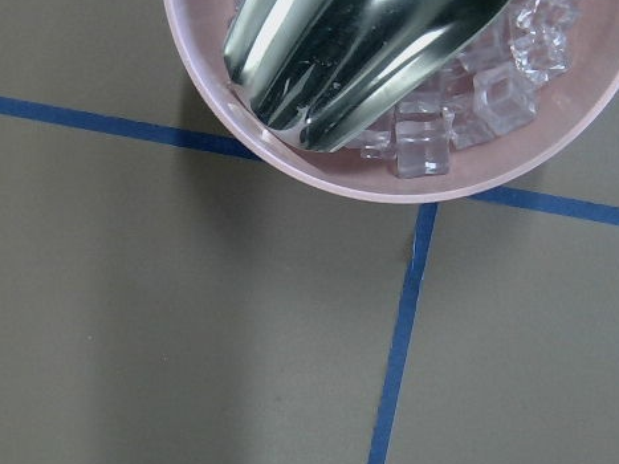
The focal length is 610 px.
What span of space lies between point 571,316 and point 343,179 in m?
0.168

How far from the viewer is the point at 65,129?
352 millimetres

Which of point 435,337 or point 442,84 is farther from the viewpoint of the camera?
point 435,337

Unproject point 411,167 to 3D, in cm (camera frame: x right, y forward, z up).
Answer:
(5.0, 30.7, 3.2)

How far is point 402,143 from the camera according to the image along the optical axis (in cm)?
30.7

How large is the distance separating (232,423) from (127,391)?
0.215ft

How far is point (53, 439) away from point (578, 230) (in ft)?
1.089

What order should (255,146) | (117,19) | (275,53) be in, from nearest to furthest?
1. (255,146)
2. (275,53)
3. (117,19)

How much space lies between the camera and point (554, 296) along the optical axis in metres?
0.357

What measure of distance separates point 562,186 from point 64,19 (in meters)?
0.299

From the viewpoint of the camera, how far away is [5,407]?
0.359 m

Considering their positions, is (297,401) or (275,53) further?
(297,401)

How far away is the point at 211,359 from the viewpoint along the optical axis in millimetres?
358

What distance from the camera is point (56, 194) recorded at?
1.160 ft

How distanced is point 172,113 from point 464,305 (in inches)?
7.91

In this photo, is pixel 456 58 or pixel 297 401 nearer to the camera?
pixel 456 58

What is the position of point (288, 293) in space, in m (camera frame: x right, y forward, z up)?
(-0.012, 0.357, -0.036)

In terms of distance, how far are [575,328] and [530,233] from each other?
0.060 meters

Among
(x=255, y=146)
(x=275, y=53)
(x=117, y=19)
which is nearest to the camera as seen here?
(x=255, y=146)

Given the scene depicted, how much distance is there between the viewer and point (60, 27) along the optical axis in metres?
0.349

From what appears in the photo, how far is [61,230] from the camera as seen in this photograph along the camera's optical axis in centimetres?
35.4

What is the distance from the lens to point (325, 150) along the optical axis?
30.1 cm

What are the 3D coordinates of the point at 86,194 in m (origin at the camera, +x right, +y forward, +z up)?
(-0.130, 0.354, 0.022)
